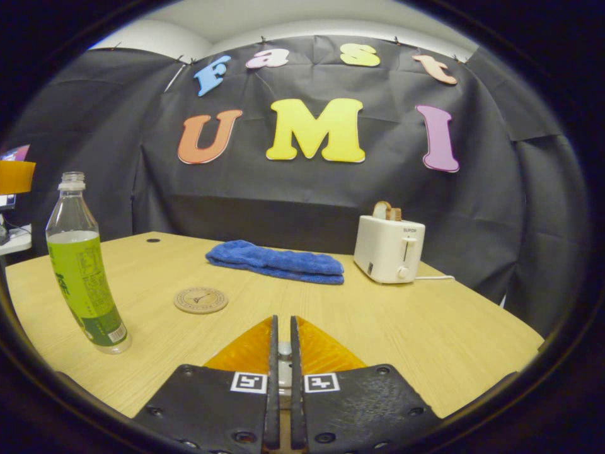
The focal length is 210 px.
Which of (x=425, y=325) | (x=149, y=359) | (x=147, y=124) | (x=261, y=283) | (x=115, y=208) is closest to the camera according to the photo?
(x=149, y=359)

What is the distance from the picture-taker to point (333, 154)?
0.674 meters

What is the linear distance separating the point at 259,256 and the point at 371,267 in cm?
28.1

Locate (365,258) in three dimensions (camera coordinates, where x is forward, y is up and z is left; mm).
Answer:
(522, -96, -172)

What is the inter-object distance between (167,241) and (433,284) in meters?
0.896

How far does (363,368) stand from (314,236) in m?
0.632

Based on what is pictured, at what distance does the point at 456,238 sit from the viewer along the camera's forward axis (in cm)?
59.8

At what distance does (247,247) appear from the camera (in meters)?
0.570

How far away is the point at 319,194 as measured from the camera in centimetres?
68.0

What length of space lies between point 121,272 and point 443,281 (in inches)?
32.58

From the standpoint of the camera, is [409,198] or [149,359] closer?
[149,359]

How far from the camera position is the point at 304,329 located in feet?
0.409

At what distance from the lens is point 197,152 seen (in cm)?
75.9

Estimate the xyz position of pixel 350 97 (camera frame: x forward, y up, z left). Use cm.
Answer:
(65.4, 60.4, -21.2)

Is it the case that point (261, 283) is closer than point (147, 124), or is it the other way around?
point (261, 283)

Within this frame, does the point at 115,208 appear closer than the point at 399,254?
No

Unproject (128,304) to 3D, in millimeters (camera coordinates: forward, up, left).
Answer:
(215, -146, 283)

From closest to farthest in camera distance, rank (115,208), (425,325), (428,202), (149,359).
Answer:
(149,359)
(425,325)
(428,202)
(115,208)

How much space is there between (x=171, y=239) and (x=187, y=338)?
65.2cm

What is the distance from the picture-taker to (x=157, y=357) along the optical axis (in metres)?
0.132

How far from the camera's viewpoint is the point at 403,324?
26.1 centimetres

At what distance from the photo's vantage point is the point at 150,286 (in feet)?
0.958

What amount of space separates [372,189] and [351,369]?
651 mm
